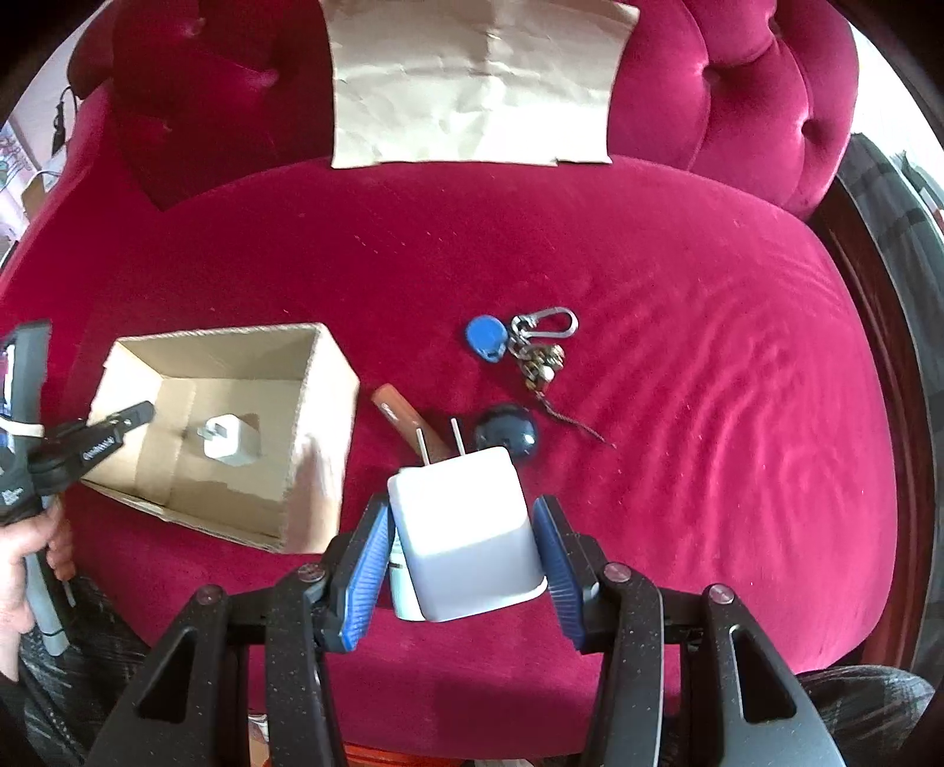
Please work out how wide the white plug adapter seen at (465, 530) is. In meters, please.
about 0.040 m
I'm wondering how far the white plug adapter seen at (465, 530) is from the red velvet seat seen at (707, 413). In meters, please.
about 0.203 m
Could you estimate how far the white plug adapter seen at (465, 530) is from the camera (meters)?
about 0.106 m
